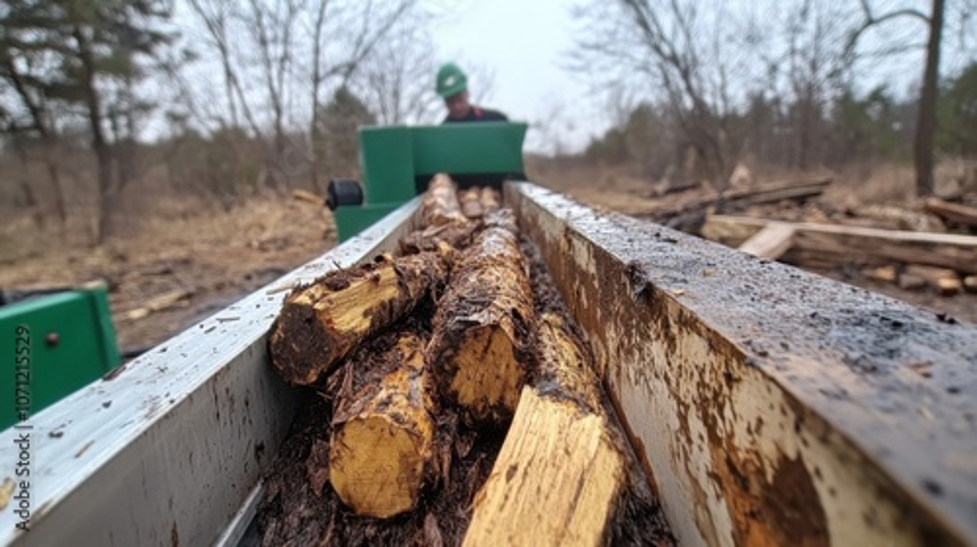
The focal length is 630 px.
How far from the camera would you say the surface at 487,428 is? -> 1.29 m.
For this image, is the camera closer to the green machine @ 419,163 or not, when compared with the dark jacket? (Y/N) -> Y.
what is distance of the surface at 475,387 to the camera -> 1.26 m.
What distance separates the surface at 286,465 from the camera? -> 1.31 m.
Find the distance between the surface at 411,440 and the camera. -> 1.17 m.
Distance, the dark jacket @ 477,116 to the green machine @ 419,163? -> 1.14 m.
